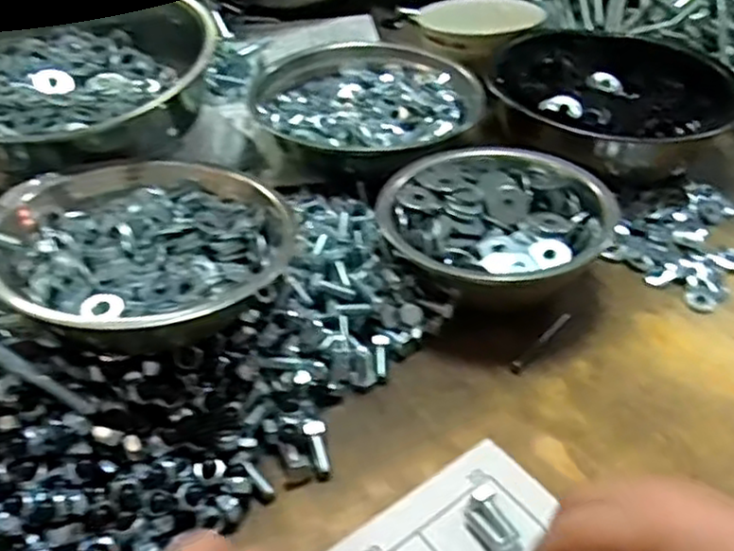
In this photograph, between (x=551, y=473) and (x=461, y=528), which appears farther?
(x=551, y=473)

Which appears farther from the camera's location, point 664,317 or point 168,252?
point 664,317

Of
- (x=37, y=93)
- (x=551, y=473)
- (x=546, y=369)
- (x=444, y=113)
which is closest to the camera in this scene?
(x=551, y=473)

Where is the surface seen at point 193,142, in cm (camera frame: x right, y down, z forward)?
(-15.1, -11.5, 61.7)

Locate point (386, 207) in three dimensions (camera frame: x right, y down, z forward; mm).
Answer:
(15, -52, 550)

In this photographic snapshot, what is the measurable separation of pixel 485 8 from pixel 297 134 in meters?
0.336

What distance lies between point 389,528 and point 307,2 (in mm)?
809

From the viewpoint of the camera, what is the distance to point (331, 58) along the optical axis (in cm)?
73.2

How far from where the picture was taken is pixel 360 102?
0.733 m

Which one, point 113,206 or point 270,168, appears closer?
point 113,206

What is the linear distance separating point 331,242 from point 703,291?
29.8 centimetres

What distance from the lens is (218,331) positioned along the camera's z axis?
17.95 inches

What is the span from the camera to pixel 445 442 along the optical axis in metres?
0.460

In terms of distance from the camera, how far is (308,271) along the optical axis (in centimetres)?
52.2

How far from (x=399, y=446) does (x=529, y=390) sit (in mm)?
101

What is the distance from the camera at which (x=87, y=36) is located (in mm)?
640

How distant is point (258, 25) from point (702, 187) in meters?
0.595

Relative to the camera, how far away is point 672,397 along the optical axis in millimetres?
486

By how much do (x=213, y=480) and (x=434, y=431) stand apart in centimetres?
14.5

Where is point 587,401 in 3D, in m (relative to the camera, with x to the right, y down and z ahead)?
(0.149, 0.085, 0.481)

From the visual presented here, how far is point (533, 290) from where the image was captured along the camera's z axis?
566 millimetres

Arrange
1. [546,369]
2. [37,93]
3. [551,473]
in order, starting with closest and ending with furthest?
[551,473] → [546,369] → [37,93]

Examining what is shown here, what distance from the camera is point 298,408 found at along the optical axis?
17.85 inches
